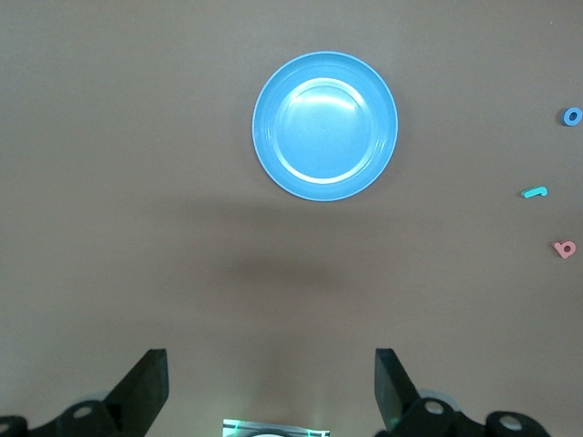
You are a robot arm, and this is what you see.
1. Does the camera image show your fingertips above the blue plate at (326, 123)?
No.
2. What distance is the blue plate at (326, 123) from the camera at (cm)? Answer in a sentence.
From the viewpoint of this photo, the blue plate is 49.3 centimetres away.
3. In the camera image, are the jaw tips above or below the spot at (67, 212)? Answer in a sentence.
The jaw tips appear below the spot at (67, 212) in the camera image.
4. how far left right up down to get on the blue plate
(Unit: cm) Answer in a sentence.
You point straight at the blue plate after moving 5.5 centimetres right and 17.1 centimetres up.
